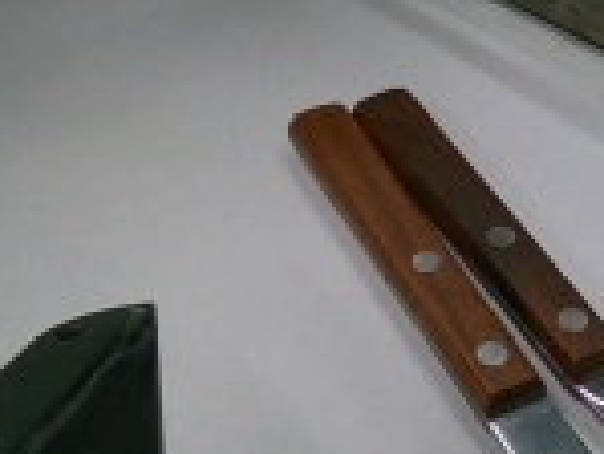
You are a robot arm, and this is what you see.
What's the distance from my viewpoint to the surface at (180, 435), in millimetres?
166 millimetres
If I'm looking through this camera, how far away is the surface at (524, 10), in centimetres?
26.0 centimetres
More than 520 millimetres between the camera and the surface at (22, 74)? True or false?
false
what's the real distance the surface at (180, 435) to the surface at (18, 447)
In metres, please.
0.101 metres
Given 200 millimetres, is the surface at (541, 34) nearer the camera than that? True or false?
false
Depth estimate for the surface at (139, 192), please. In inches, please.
8.7 inches
